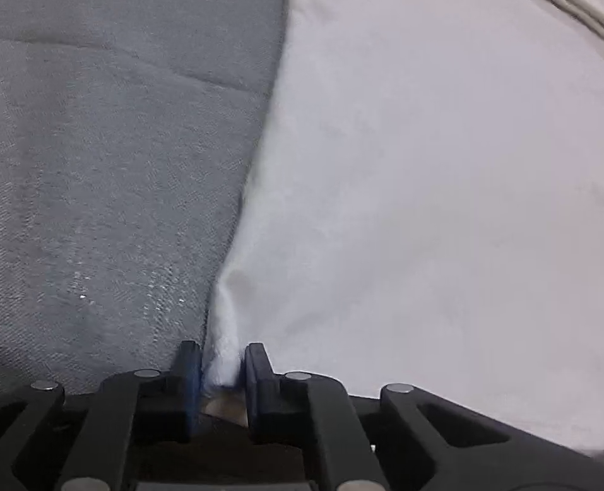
Along the viewing direction, how far away is point (568, 94)?
(A) 29.5 cm
(B) 14.3 cm
(A) 29.5 cm
For this image, determine the depth of point (598, 435).
(A) 12.8 cm
(B) 22.4 cm
(B) 22.4 cm
i need the depth for point (129, 48)
(A) 9.9 cm
(B) 19.0 cm
(B) 19.0 cm
Need depth of point (247, 87) from the camera.
(A) 63.5 cm
(B) 36.0 cm
(C) 20.4 cm
(D) 112.1 cm
(C) 20.4 cm
